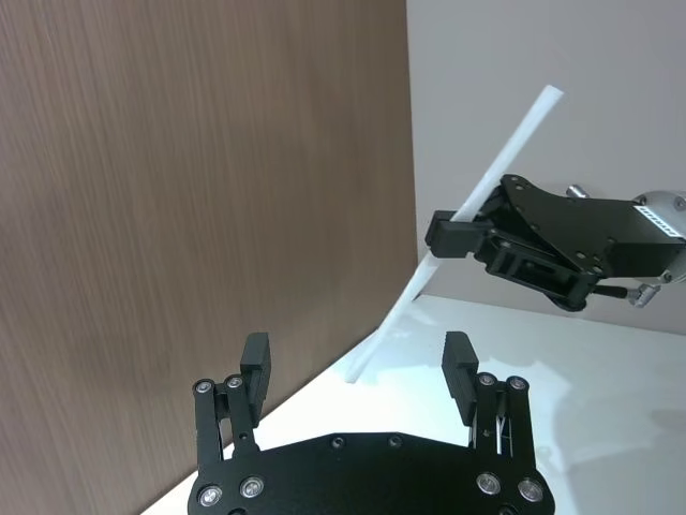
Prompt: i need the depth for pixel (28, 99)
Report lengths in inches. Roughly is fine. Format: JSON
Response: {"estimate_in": 12}

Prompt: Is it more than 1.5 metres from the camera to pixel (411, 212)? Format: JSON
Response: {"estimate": false}

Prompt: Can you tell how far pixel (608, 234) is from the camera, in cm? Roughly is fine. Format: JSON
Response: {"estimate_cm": 22}

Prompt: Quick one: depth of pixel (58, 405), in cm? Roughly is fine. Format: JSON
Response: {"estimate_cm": 35}

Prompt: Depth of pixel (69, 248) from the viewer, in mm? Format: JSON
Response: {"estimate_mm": 343}

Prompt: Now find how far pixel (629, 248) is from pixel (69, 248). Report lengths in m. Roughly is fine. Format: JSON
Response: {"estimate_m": 0.40}

